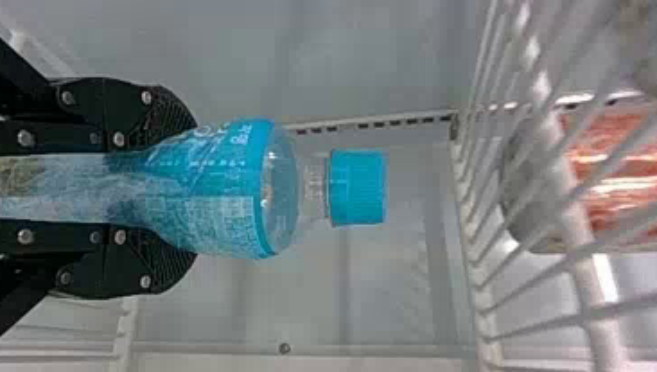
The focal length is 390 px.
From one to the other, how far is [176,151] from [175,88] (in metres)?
0.192

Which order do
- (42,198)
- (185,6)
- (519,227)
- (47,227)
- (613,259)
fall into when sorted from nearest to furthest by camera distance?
(47,227), (42,198), (519,227), (185,6), (613,259)

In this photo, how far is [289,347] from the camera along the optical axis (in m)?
0.322

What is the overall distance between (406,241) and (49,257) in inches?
10.65

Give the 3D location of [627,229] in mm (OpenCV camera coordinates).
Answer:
(72, 10, 95)

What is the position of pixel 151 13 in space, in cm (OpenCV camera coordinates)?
(-11.0, -10.7, 23.7)

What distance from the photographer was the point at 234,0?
0.230 meters

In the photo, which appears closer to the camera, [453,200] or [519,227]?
[519,227]

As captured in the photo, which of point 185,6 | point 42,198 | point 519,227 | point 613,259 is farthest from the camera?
point 613,259

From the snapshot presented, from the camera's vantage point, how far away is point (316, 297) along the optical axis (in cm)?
33.4

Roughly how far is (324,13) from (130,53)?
140mm

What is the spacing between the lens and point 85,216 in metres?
0.133

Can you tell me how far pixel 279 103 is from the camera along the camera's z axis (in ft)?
1.057

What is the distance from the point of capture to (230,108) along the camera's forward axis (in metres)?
0.328

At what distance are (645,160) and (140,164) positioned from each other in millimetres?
196

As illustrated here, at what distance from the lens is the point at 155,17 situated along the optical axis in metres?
0.239

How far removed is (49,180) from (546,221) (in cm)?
17.7

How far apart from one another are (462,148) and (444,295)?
119 mm

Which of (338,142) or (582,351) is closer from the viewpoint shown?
(582,351)

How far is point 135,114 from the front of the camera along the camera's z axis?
139 millimetres

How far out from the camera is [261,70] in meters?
0.286

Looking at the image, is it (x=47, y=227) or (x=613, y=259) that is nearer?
(x=47, y=227)

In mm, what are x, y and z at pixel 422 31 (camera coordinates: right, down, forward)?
(61, -100, 252)
